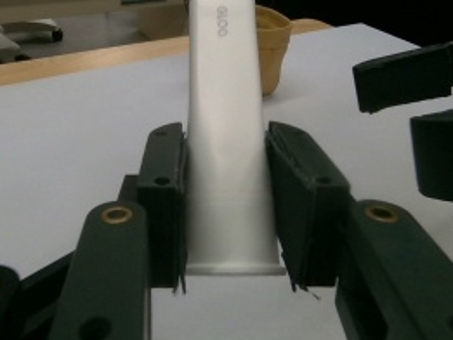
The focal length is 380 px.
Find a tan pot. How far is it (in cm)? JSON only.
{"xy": [271, 42], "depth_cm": 34.5}
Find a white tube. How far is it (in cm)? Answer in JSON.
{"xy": [233, 241], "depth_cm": 8.1}
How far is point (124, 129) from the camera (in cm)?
32.6
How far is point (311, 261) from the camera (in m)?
0.07
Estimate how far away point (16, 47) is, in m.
1.68
